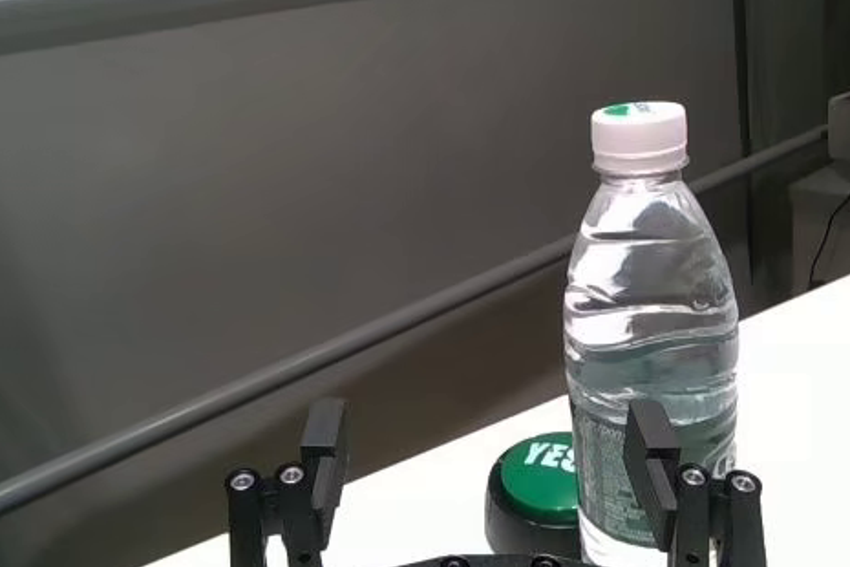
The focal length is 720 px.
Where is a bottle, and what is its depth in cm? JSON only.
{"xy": [651, 317], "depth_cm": 24.0}
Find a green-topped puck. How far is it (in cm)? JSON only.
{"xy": [531, 514], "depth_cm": 34.1}
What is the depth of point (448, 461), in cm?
44.0
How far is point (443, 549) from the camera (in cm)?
37.1
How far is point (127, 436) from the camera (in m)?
0.579
